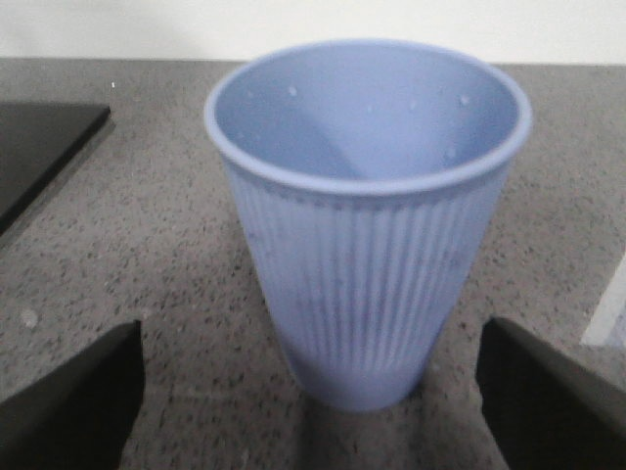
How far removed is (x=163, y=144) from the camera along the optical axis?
0.323 m

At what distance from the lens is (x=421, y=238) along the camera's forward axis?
0.348ft

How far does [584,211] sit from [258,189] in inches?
8.46

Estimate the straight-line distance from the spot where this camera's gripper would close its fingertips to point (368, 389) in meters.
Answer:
0.048

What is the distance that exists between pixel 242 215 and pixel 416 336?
0.200 feet

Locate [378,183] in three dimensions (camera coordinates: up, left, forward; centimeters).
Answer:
(0.8, -1.2, 9.5)

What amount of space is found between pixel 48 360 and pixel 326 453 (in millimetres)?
116

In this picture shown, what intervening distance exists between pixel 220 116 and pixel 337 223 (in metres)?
0.050

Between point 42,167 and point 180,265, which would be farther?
point 42,167

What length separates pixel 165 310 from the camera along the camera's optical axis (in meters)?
0.210

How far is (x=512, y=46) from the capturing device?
0.392m

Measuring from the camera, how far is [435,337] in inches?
5.98

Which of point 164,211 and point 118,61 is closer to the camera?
point 164,211

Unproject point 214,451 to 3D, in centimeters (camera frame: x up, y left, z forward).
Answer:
(-7.6, 3.4, 16.2)

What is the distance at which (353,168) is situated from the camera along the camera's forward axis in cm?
16.0

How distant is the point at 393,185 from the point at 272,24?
1.165 feet

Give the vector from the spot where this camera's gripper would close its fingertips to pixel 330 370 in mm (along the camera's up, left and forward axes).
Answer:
(-14, -4, 34)

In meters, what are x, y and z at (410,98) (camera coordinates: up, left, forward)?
(0.041, -0.030, 0.154)

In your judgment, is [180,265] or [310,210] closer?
[310,210]

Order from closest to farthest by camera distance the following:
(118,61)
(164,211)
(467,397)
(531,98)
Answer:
(467,397) → (164,211) → (531,98) → (118,61)

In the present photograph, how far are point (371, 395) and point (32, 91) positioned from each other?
0.377 m

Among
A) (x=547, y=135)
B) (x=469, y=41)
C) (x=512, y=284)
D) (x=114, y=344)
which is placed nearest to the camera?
(x=114, y=344)

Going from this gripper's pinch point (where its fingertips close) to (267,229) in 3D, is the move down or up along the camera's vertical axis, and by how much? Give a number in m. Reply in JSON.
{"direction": "up", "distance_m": 0.031}

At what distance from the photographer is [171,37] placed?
422 millimetres

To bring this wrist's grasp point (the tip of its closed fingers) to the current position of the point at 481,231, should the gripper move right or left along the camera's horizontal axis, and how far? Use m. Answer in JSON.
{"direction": "right", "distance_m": 0.041}

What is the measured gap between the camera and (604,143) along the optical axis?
307mm

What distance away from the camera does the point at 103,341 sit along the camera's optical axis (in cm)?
10.2
